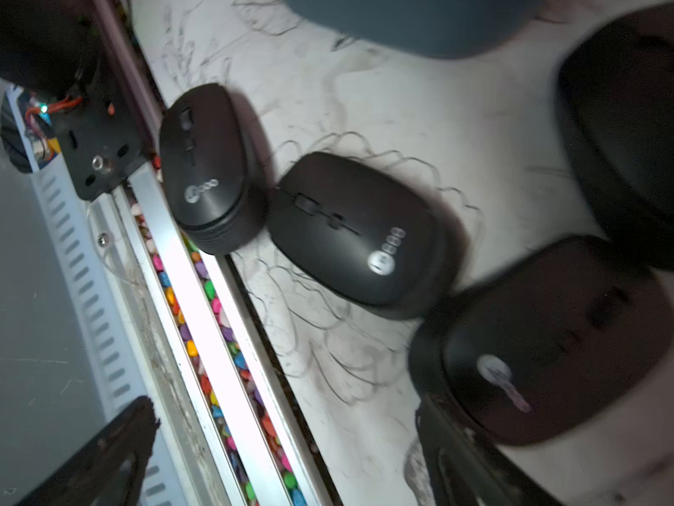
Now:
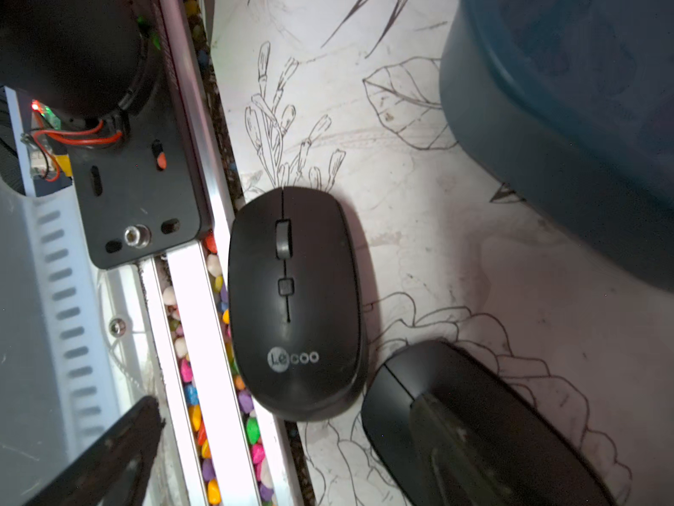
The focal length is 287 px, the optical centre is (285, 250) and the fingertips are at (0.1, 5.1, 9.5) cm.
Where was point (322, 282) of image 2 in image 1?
[212, 135]
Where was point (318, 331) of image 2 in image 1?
[214, 165]
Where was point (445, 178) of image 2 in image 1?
[300, 47]
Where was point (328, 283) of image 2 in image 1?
[216, 133]
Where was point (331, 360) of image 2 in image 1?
[225, 179]
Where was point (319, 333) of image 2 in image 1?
[214, 166]
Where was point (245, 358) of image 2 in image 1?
[174, 207]
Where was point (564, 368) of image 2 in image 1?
[411, 150]
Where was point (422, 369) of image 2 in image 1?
[301, 175]
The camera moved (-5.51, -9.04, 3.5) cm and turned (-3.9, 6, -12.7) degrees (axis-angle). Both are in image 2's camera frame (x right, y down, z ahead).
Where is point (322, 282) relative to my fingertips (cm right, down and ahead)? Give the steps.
In image 1: (212, 135)
Lens distortion: small
Without the rotation = (212, 135) rotated by (3.9, -6, 12.7) degrees = (208, 90)
Disparity in y = 90 - 282 = -192 px
Pixels from centre = 90 - 250 = -160 px
Depth = (focal length * move down - pixels from centre * move ahead) / disparity = (287 * (-9.04) - (-160) * 3.5) / (-192) = (-2594.48 - (-560)) / (-192) = -2034.48 / (-192) = 10.6 cm
Right of the camera = (x - centre x) * depth / focal length = (322 - 285) * 10.6 / 287 = 1.4 cm
Down from the camera = (y - centre y) * depth / focal length = (282 - 250) * 10.6 / 287 = 1.2 cm
From the fingertips = (right, down, depth) - fingertips = (1.4, 1.2, 10.6) - (0.1, 5.1, 9.5) = (1.3, -3.9, 1.1) cm
Between the fingers? no
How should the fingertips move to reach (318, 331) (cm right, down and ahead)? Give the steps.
In image 1: (214, 165)
Lens distortion: small
Without the rotation = (214, 165) rotated by (3.9, -6, 12.7) degrees = (203, 123)
Disparity in y = 123 - 331 = -208 px
Pixels from centre = 123 - 250 = -127 px
Depth = (focal length * move down - pixels from centre * move ahead) / disparity = (287 * (-9.04) - (-127) * 3.5) / (-208) = (-2594.48 - (-444.5)) / (-208) = -2149.98 / (-208) = 10.3 cm
Right of the camera ~ 1.2 cm
Down from the camera ~ 2.7 cm
From the fingertips = (right, down, depth) - fingertips = (1.2, 2.7, 10.3) - (0.1, 5.1, 9.5) = (1.1, -2.4, 0.8) cm
Between the fingers? no
